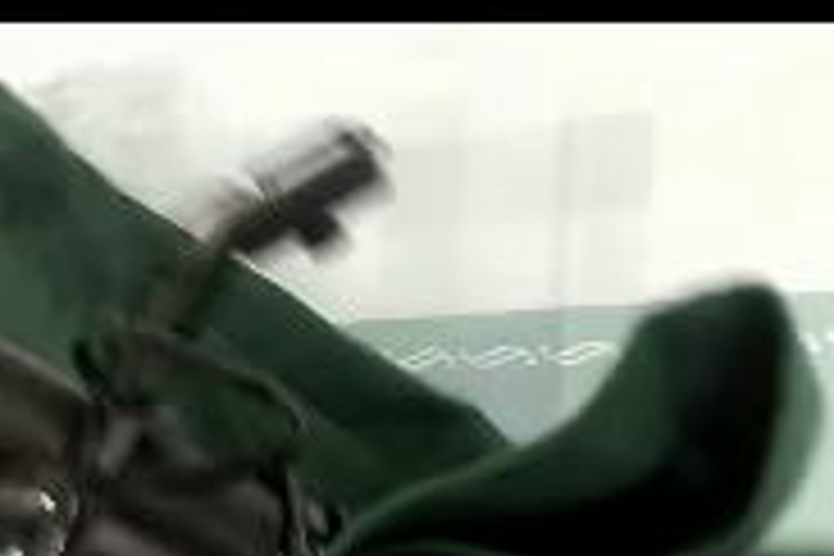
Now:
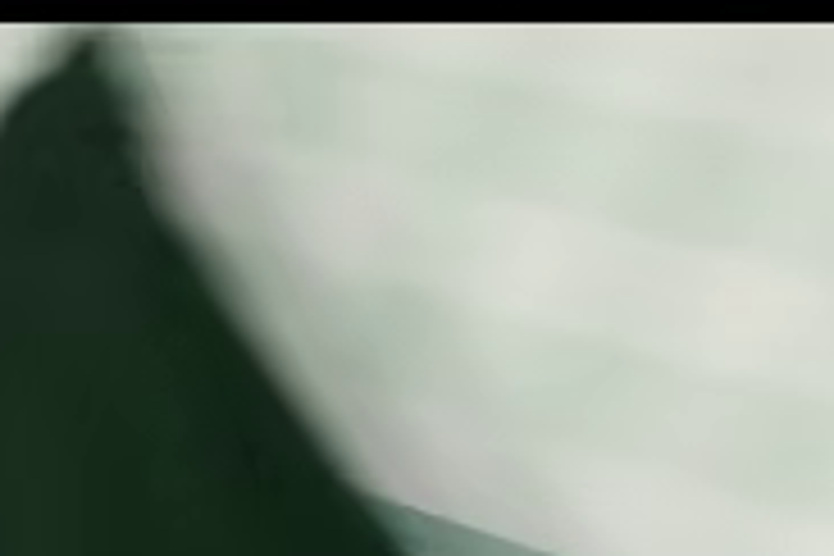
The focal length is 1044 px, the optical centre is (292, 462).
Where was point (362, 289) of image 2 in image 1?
[269, 171]
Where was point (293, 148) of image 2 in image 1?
[206, 94]
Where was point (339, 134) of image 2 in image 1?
[237, 72]
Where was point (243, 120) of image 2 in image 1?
[168, 90]
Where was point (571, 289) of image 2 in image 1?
[420, 110]
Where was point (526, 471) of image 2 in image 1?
[415, 258]
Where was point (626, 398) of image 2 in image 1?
[478, 173]
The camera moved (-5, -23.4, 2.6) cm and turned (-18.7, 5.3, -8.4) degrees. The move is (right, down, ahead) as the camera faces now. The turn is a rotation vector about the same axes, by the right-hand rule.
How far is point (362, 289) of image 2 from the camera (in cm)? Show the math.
Same point in image 1: (269, 171)
Lens distortion: small
Without the rotation = (269, 171) rotated by (18.7, -5.3, 8.4) degrees = (238, -259)
Disparity in y = -259 - 289 = -548 px
Pixels from centre = -259 - 462 = -721 px
Depth = (focal length * move down - pixels from centre * move ahead) / disparity = (1044 * (-23.4) - (-721) * 2.6) / (-548) = (-24429.6 - (-1874.6)) / (-548) = -22555 / (-548) = 41.2 cm
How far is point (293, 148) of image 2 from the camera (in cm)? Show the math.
Same point in image 1: (206, 94)
Lens distortion: small
Without the rotation = (206, 94) rotated by (18.7, -5.3, 8.4) degrees = (175, -383)
Disparity in y = -383 - 148 = -531 px
Pixels from centre = -383 - 462 = -845 px
Depth = (focal length * move down - pixels from centre * move ahead) / disparity = (1044 * (-23.4) - (-845) * 2.6) / (-531) = (-24429.6 - (-2197)) / (-531) = -22232.6 / (-531) = 41.9 cm
